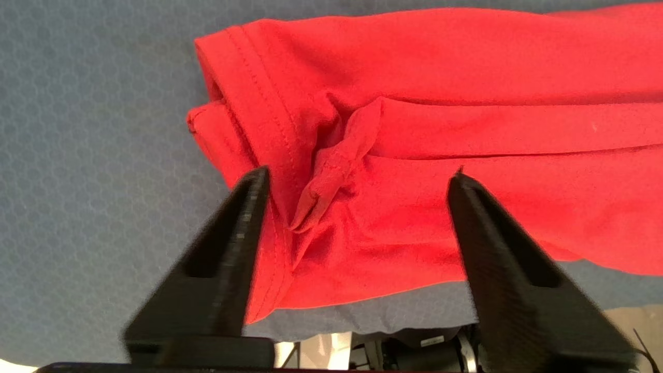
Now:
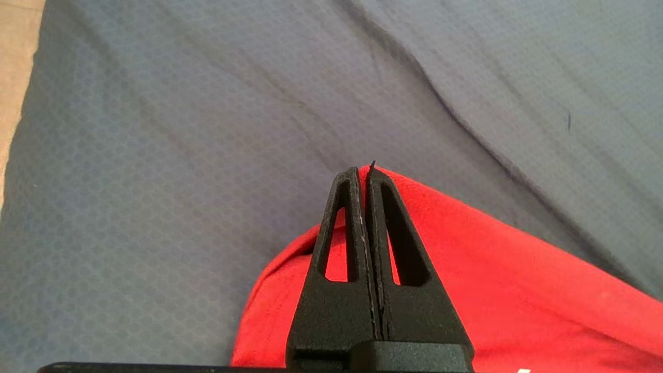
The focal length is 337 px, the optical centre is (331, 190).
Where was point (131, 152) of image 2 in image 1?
out of view
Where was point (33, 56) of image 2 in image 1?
out of view
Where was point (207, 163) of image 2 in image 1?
out of view
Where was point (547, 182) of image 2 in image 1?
out of view
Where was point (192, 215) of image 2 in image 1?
out of view
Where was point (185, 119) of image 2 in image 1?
out of view
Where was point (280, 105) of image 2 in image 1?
out of view
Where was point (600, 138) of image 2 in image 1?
out of view
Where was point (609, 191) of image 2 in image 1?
out of view
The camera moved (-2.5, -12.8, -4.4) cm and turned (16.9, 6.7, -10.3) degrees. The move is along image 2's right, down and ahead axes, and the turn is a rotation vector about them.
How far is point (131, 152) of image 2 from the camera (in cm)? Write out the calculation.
Match in image 1: out of view, so can't triangulate
Depth by eye: about 23.2 cm
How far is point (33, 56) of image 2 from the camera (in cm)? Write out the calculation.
Match in image 1: out of view, so can't triangulate
Depth by eye: about 23.7 cm
